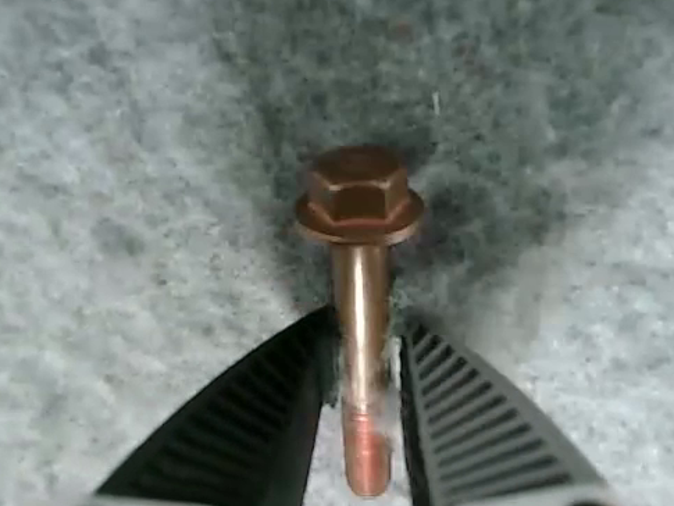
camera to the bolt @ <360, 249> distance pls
about 10.4 cm
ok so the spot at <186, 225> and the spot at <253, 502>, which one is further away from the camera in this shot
the spot at <186, 225>
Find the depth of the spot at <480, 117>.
about 10.1 cm
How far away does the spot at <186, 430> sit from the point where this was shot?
about 9.7 cm
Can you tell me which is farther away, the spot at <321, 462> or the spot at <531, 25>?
the spot at <321, 462>
